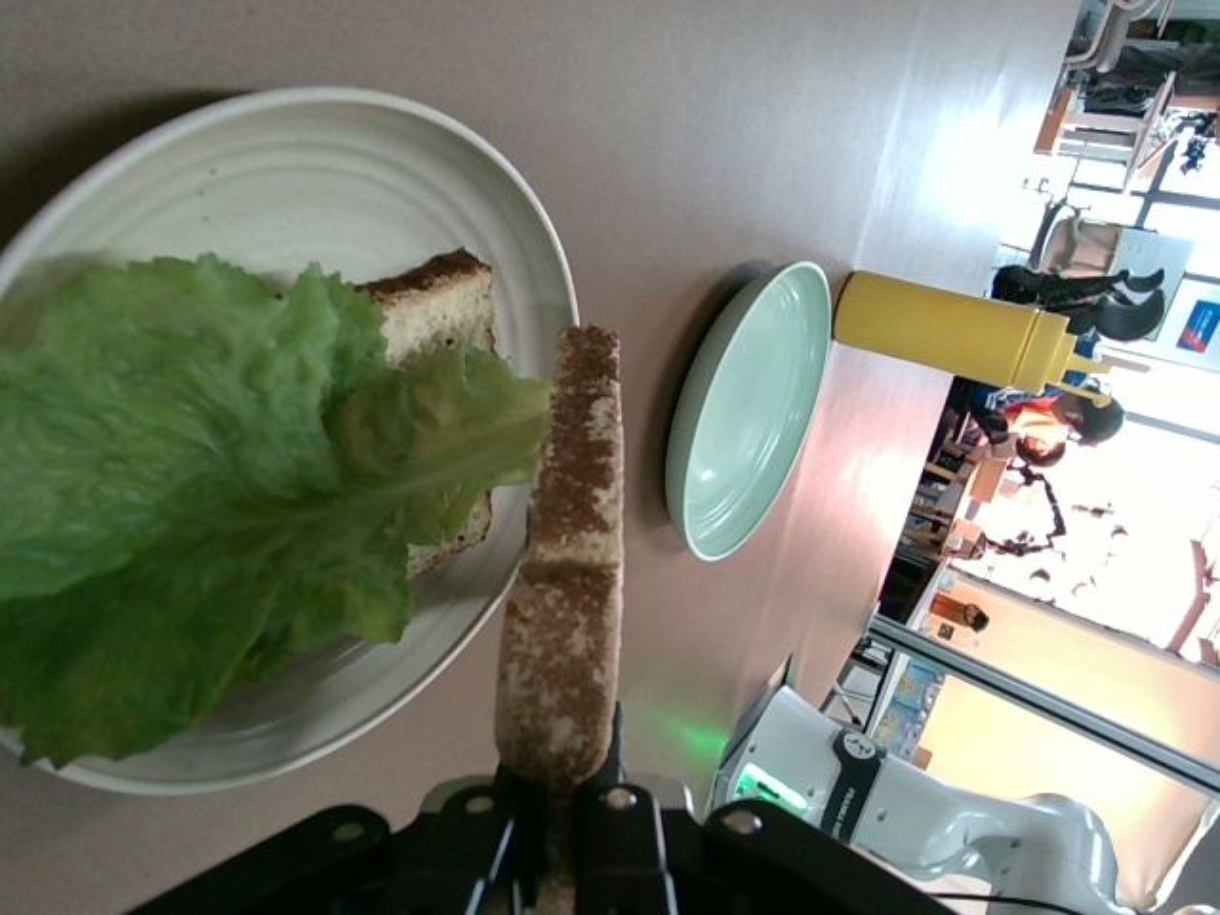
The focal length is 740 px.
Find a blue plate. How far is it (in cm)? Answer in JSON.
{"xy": [744, 414], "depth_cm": 50.5}
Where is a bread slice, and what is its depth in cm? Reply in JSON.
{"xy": [439, 304], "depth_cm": 22.6}
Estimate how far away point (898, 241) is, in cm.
70.8
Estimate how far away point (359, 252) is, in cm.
21.3
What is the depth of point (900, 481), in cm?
123.1
